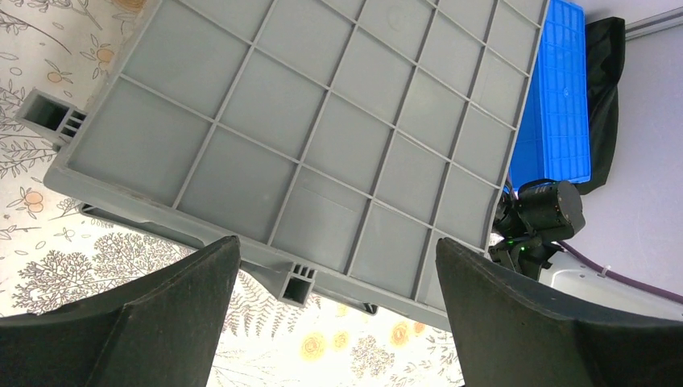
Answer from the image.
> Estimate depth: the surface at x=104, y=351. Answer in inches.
2.5
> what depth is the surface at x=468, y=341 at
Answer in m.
0.112
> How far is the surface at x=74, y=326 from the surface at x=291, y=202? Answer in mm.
156
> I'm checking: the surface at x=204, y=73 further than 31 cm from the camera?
no
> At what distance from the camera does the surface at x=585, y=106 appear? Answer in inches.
26.6
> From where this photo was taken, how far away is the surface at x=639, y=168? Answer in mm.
740
